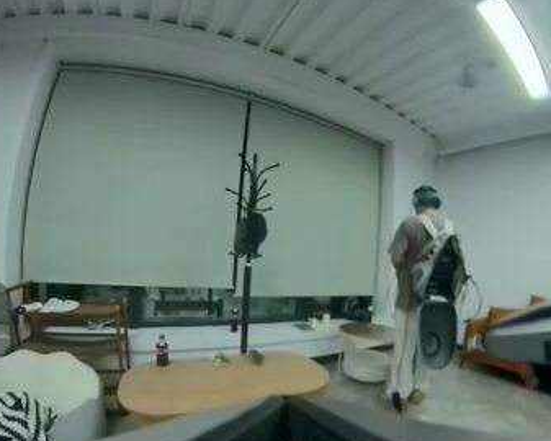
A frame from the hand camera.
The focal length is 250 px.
### I need to know if point (440, 405) is closer than 0.6m to the camera.
No.

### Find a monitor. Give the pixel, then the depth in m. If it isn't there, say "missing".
missing

